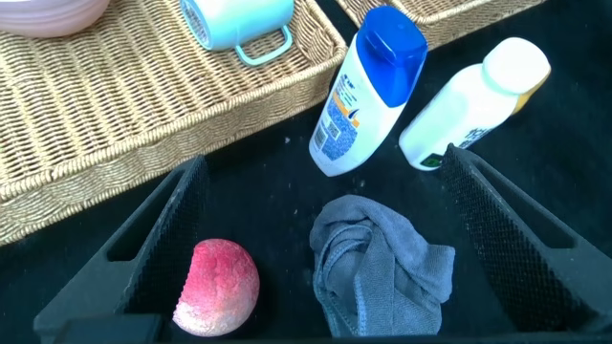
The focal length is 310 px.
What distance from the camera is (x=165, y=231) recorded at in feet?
0.276

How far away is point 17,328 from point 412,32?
1.114ft

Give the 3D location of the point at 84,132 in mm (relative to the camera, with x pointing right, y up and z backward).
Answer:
(-198, 35, -281)

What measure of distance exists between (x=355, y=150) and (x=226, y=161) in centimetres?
12.8

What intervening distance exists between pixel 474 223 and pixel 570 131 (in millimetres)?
448

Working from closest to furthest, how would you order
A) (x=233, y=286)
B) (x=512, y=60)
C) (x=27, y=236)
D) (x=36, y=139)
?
1. (x=233, y=286)
2. (x=512, y=60)
3. (x=27, y=236)
4. (x=36, y=139)

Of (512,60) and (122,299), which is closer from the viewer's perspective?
(122,299)

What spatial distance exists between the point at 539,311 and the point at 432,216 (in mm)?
265

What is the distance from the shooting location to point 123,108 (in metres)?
0.299

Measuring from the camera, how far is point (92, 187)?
0.801 feet

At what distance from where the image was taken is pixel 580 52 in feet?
1.602

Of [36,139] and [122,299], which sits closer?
[122,299]

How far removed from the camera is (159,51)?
33.4cm

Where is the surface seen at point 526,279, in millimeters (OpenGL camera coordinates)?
(56, -27, -76)

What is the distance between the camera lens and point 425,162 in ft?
1.075

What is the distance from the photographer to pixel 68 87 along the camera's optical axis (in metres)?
0.296

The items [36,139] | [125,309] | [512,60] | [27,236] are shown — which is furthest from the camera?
[36,139]

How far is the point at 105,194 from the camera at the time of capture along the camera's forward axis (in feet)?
0.864

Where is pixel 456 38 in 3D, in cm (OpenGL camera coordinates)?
(22.9, 19.3, -44.7)

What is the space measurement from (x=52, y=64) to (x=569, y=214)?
22.96 inches

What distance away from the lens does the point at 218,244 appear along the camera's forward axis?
21.9cm

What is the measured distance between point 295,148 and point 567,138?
37.1 cm

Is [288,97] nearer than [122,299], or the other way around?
[122,299]
